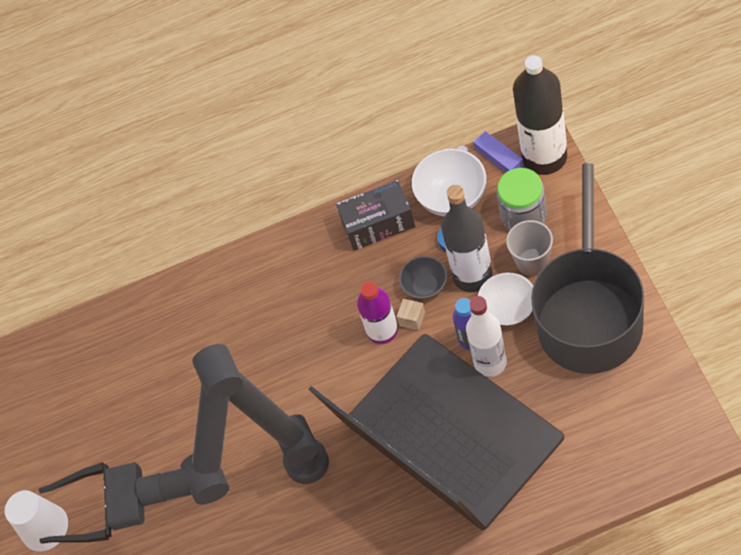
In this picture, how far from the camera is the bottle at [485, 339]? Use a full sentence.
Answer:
In camera coordinates, the bottle at [485, 339] has a depth of 3.03 m.
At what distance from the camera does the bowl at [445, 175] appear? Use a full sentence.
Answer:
In this image, the depth of the bowl at [445, 175] is roughly 3.37 m.
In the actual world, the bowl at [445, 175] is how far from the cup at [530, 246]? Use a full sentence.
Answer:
Measured in 3D, the distance from the bowl at [445, 175] to the cup at [530, 246] is 0.24 m.
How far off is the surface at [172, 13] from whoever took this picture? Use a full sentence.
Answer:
The surface at [172, 13] lies at roughly 4.46 m from the camera.
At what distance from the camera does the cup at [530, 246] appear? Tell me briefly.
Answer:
The cup at [530, 246] sits 3.26 m from the camera.
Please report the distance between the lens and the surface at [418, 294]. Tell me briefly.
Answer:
The surface at [418, 294] is at a depth of 3.26 m.
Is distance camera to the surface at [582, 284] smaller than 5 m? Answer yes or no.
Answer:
Yes.
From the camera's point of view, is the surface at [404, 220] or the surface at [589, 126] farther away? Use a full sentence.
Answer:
In terms of distance to the camera, between the surface at [589, 126] and the surface at [404, 220] the larger belongs to the surface at [589, 126].
